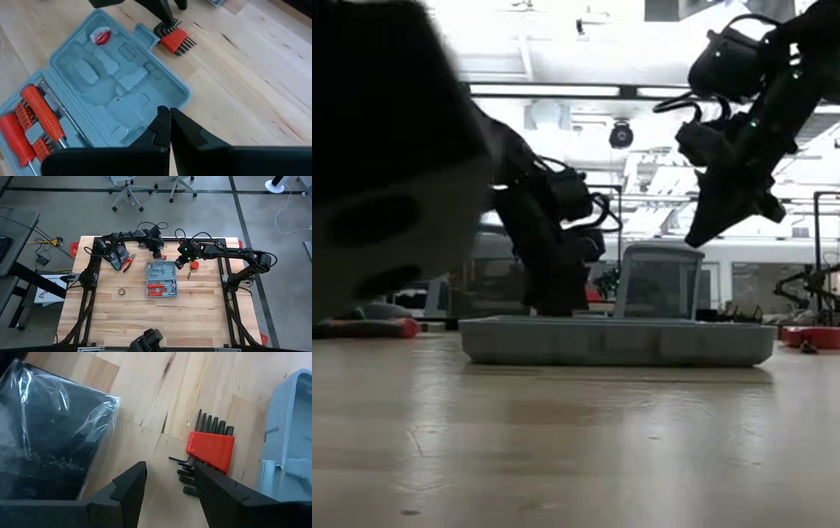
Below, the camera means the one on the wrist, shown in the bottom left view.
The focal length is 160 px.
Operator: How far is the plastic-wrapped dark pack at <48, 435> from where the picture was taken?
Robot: About 8.4 centimeters.
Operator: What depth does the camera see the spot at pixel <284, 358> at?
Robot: Close to 14.6 centimeters.
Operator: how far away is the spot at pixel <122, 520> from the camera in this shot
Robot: Close to 5.4 centimeters.
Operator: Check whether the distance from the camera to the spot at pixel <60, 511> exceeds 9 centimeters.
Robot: nope
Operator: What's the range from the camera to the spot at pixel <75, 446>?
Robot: Estimated at 8.7 centimeters.
